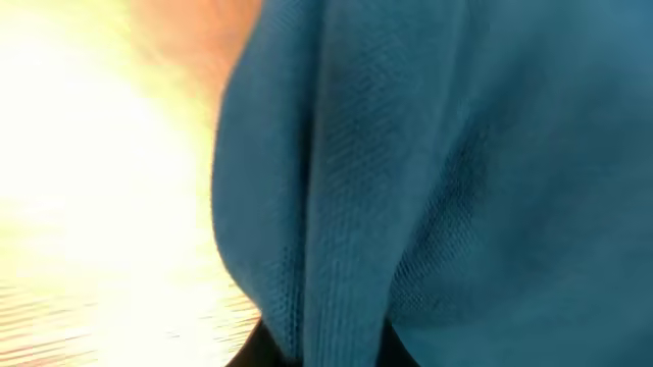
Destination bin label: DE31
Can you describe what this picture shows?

A close-up of folded blue cloth over a brightly lit, wood-like surface, with dark gripper tips at the bottom edge.

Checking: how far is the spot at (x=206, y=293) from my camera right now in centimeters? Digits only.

13.5

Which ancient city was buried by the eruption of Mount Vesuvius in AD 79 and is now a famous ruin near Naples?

Pompeii

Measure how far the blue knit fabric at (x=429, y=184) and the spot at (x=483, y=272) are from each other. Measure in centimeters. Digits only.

4.8

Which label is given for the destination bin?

DE31

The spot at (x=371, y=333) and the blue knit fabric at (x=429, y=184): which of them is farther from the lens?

blue knit fabric at (x=429, y=184)

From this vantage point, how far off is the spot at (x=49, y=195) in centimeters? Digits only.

12.5

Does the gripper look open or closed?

The gripper looks mostly closed, with its tips on either side of a fold of material.

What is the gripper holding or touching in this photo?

Blue fabric

